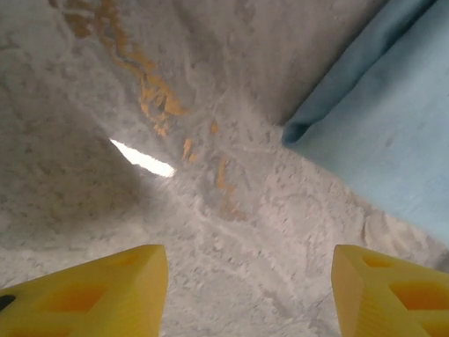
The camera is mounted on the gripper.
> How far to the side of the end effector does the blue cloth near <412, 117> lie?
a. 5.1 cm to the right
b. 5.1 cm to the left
a
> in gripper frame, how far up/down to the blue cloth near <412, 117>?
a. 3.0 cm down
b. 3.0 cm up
b
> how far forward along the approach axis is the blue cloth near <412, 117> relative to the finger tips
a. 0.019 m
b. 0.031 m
b
